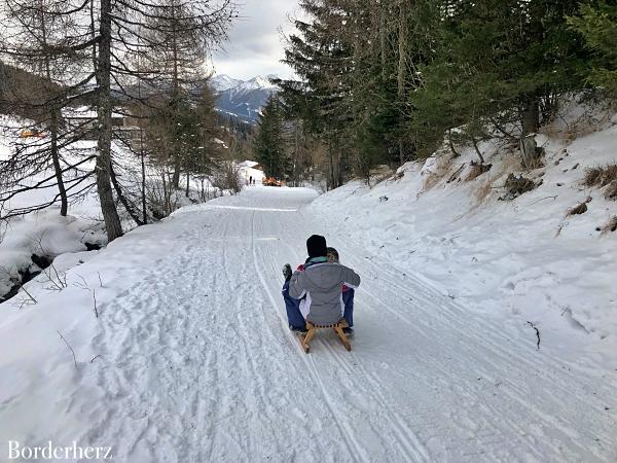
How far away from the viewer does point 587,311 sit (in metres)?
4.86

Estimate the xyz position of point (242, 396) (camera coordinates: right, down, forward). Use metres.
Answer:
(-0.65, 1.61, 3.84)

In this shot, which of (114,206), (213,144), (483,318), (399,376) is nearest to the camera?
(399,376)

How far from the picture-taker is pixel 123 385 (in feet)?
12.8

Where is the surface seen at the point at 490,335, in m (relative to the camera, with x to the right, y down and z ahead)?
(2.36, 1.36, 5.14)

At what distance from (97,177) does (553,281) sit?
10803 millimetres

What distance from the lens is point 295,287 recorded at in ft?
16.2

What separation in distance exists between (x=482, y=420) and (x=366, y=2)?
32.6 ft

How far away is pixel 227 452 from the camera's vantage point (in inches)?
123

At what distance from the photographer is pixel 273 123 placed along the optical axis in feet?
162

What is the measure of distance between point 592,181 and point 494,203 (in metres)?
2.08

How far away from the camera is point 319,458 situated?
3.09 m

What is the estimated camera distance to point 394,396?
12.7 ft

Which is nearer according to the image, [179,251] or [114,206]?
[179,251]

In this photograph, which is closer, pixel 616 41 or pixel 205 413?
pixel 205 413

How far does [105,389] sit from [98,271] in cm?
426

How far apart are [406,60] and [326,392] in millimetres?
10309

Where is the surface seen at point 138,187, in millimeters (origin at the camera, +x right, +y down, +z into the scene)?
(-5674, -1457, 13172)

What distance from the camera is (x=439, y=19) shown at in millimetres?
8203

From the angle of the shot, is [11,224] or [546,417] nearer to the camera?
[546,417]

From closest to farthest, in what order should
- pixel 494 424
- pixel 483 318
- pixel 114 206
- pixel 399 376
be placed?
1. pixel 494 424
2. pixel 399 376
3. pixel 483 318
4. pixel 114 206

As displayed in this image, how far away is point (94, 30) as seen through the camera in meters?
9.72

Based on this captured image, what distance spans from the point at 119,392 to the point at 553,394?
4.22 meters
